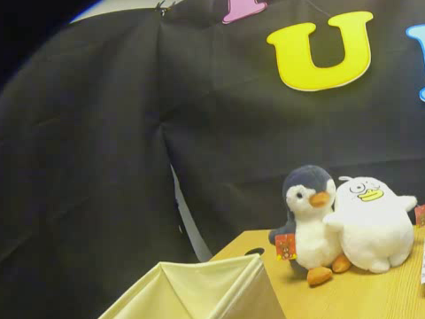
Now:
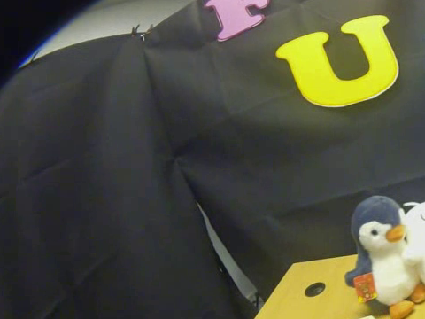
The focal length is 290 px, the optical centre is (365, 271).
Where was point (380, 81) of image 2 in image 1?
[351, 71]
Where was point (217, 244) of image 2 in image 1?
[180, 208]
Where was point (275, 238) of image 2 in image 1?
[233, 205]
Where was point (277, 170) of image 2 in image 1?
[245, 143]
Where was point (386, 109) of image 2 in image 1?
[353, 97]
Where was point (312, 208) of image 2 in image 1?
[269, 182]
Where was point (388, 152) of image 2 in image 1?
[347, 136]
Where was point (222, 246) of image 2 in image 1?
[185, 211]
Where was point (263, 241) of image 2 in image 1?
[222, 206]
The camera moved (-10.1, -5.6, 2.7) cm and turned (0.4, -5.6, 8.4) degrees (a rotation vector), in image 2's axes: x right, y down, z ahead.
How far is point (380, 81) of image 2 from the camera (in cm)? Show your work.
Match in image 1: (351, 71)
Lens distortion: too large to triangulate
Depth by eye ≈ 58.8 cm
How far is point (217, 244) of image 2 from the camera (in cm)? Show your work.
Match in image 1: (180, 208)
Lens distortion: too large to triangulate
Depth by eye ≈ 98.1 cm
